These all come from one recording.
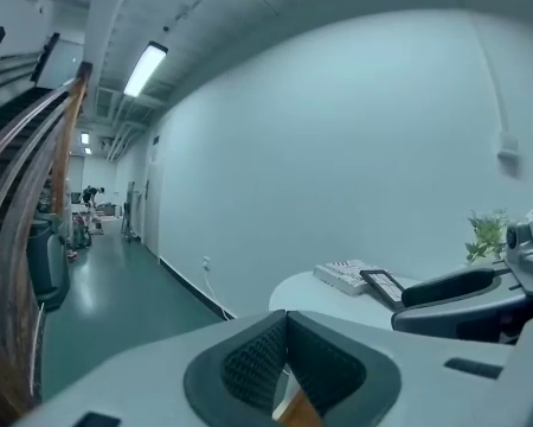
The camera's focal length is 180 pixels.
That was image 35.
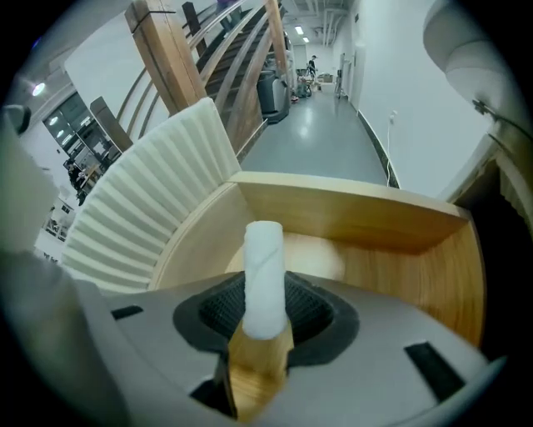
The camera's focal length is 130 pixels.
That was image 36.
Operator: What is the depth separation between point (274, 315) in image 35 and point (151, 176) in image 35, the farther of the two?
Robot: 2.48 m
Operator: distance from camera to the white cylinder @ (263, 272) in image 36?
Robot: 0.09 m
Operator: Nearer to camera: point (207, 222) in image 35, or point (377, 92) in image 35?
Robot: point (377, 92) in image 35
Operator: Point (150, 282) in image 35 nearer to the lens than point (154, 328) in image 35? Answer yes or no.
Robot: no
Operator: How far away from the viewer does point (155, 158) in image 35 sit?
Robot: 2.53 m
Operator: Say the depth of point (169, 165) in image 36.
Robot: 0.08 m
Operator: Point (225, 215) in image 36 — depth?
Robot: 0.13 m
